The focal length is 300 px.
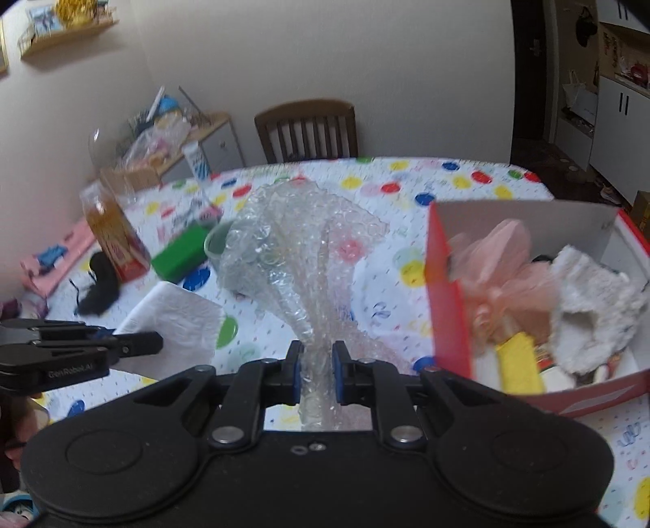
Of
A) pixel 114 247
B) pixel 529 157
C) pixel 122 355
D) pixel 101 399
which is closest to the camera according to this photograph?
pixel 122 355

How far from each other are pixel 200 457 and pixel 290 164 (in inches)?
27.74

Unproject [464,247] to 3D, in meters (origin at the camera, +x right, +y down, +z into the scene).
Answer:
(0.135, -0.028, 0.258)

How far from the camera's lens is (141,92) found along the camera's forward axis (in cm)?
102.0

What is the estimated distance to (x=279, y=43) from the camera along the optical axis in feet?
3.14

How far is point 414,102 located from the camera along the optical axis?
3.494ft

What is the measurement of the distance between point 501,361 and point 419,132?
1.18m

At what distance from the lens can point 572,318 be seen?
0.762 feet

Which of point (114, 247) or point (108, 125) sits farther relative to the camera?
point (108, 125)

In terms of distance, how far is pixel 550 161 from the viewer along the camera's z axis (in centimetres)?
193.9

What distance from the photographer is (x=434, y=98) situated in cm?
103.4

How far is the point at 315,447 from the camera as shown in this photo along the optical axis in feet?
0.17

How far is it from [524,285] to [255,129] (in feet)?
4.36

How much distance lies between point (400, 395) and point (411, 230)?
0.39 m

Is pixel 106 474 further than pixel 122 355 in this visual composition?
No

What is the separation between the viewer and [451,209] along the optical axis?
29.2cm

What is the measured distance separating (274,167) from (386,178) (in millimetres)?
281

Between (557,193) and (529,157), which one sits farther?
(529,157)

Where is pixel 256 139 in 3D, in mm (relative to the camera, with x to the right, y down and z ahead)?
(-289, -645, 1292)

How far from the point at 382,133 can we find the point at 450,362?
1.21 m

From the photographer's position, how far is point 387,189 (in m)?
0.53

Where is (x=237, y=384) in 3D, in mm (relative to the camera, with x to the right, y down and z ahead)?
(-23, 31, 80)

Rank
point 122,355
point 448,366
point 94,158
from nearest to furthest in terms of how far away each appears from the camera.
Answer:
point 122,355, point 448,366, point 94,158
